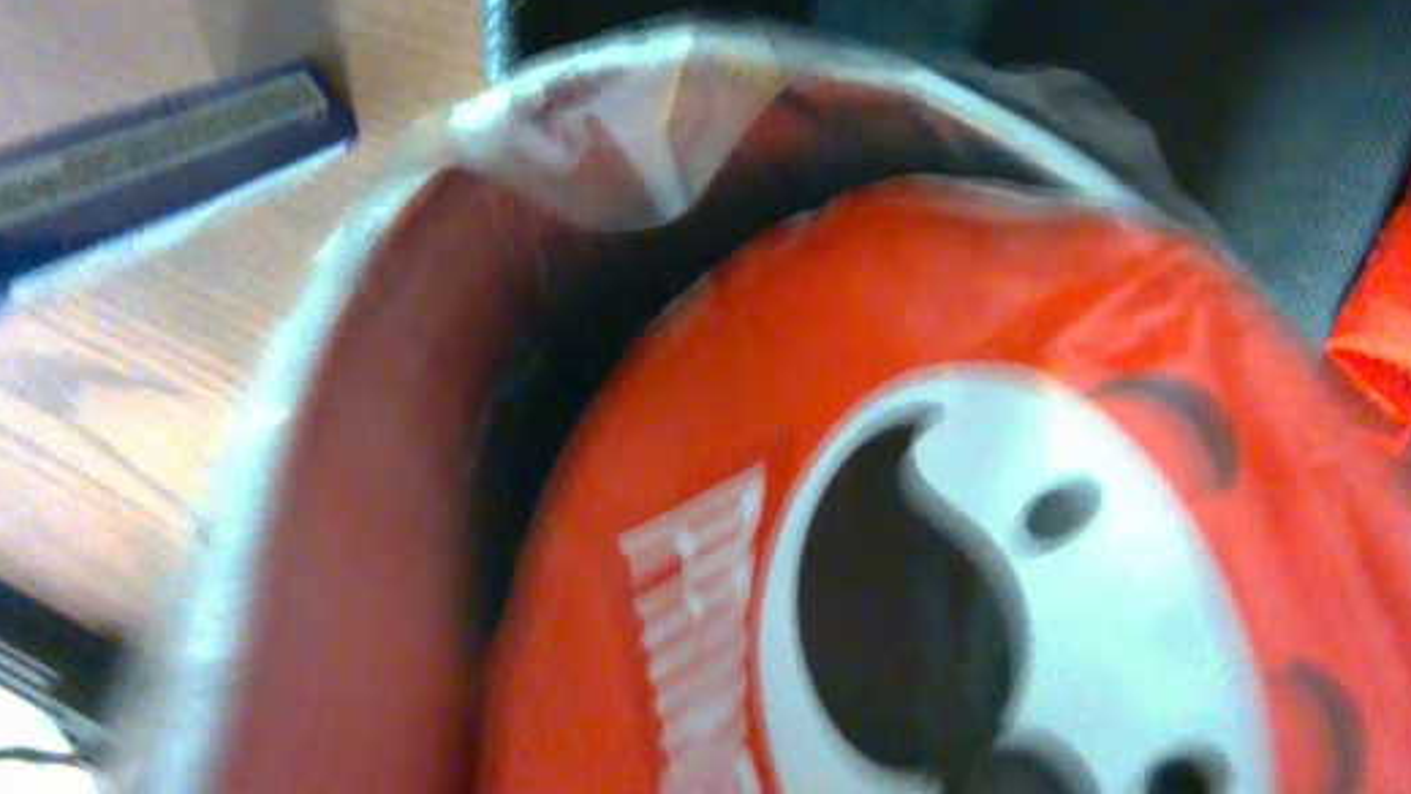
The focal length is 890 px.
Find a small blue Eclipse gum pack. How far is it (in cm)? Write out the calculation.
Location: (91, 194)
Edges: (101, 116), (159, 245)
Size in pixels = √((159 − 101)² + (245 − 116)²) = 141 px
Physical size ≈ 2.5 cm
Depth = focal length × physical size / size in pixels = 890 × 2.5 / 141 = 15.8 cm
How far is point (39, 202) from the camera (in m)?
0.144
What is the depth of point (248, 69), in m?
0.197
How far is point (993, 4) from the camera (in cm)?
12.9
